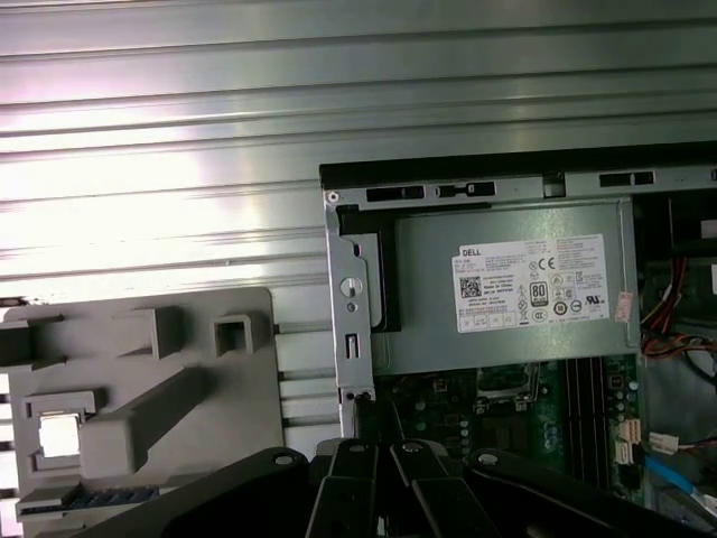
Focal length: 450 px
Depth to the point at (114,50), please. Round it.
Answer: About 37 cm
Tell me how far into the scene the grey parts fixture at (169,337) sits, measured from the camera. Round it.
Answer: About 35 cm
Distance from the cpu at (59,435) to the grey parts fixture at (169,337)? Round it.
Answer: About 12 cm
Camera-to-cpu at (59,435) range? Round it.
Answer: About 35 cm
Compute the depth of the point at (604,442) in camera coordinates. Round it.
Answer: About 36 cm
